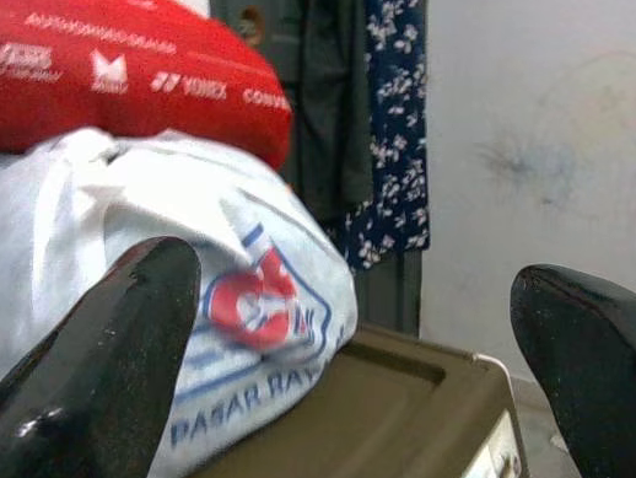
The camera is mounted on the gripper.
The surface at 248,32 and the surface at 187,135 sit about 444 mm from each other.
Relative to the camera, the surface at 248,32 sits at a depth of 839 mm.
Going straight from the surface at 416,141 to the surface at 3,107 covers 987 mm.
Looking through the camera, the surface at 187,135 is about 472 mm away.
